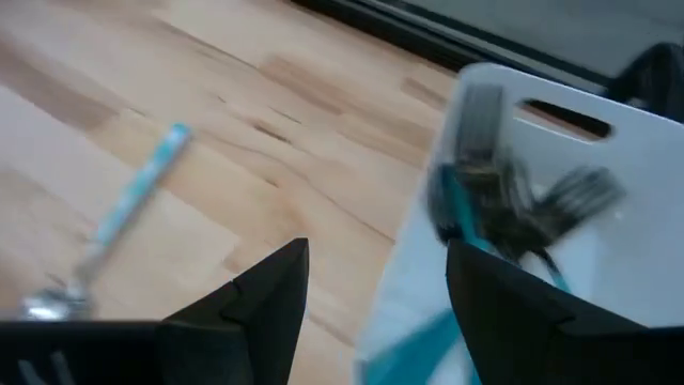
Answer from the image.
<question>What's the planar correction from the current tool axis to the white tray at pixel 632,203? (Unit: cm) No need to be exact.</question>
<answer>The gripper should go 16 centimetres right and 2 centimetres down.</answer>
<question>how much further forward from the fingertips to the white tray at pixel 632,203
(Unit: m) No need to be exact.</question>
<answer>0.09 metres more.</answer>
